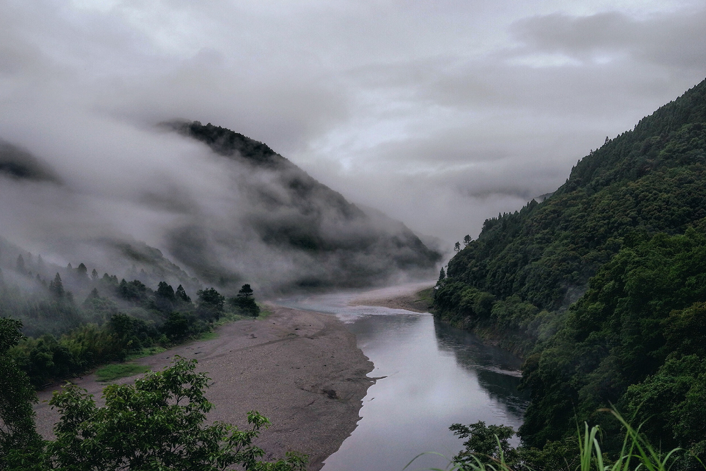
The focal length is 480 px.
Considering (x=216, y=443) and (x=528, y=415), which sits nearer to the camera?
(x=216, y=443)

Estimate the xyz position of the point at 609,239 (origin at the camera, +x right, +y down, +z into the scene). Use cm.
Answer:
(3258, 48, 6171)

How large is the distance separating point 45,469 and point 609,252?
2480 inches

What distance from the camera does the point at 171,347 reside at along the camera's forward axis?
213ft

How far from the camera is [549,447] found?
2365cm

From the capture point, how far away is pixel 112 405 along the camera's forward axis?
35.6 ft

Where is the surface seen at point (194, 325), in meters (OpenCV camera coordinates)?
(-24.19, 13.74, 73.03)

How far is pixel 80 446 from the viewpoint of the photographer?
10.5 metres

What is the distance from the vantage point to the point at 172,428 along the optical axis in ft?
36.5

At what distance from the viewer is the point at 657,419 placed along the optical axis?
22.9 metres

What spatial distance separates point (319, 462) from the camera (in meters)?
30.7

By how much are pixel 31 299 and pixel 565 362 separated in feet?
196

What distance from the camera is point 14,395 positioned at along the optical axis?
14813 mm

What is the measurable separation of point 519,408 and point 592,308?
11.1m

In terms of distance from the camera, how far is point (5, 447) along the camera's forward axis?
46.8 feet

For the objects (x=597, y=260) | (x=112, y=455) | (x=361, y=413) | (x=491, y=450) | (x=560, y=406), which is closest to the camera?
(x=112, y=455)

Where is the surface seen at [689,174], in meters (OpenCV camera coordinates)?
(45.32, -8.18, 65.50)

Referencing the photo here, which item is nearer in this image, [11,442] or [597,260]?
[11,442]

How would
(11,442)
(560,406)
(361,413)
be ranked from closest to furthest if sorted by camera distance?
1. (11,442)
2. (560,406)
3. (361,413)

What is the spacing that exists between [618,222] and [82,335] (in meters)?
67.1

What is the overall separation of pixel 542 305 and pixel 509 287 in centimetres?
1541

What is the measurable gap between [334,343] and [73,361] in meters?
35.0

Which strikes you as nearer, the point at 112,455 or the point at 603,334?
the point at 112,455
